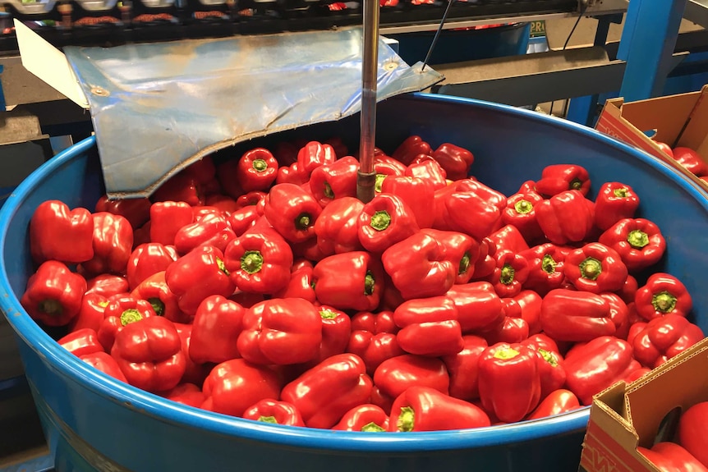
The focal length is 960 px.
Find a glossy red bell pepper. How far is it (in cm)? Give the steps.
Location: (434, 412)
Opposite edges: (391, 409), (489, 417)
Span in pixels = sqrt((489 - 391)**2 + (417 - 409)**2) = 98 px
Real span ~ 10.0 cm
Depth = focal length * real span / span in pixels = 960 * 10.0 / 98 = 98.0 cm
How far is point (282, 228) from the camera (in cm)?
118.1
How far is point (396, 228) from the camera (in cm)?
110.5
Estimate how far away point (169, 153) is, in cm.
125.5
